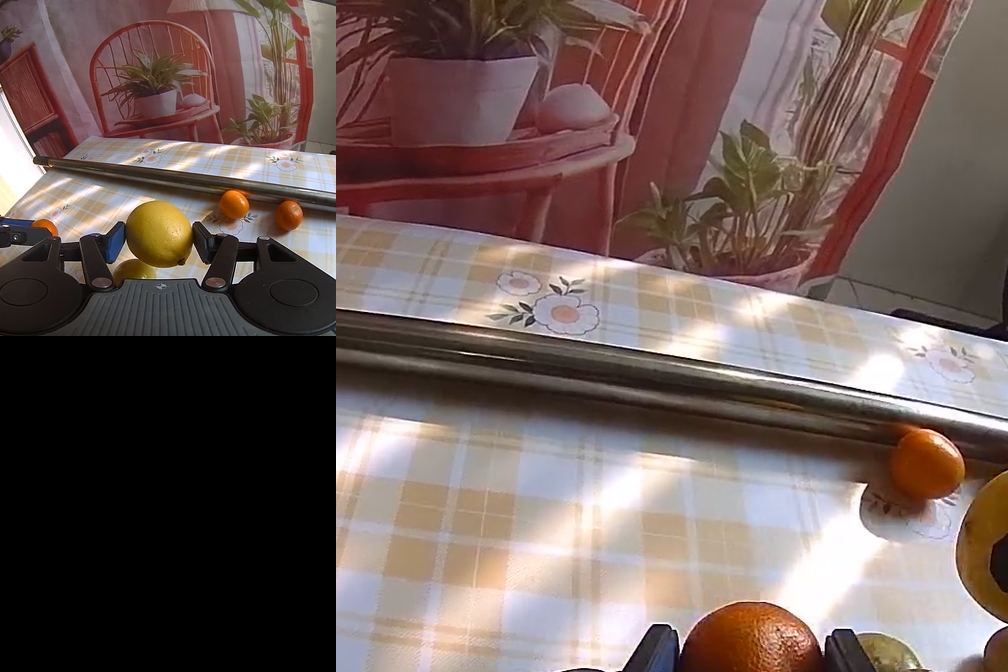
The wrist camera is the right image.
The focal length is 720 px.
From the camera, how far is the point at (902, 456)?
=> 34.9 cm
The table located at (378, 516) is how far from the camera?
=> 26.9 cm
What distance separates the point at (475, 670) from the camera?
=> 22.7 cm
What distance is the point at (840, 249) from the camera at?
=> 114.0 cm
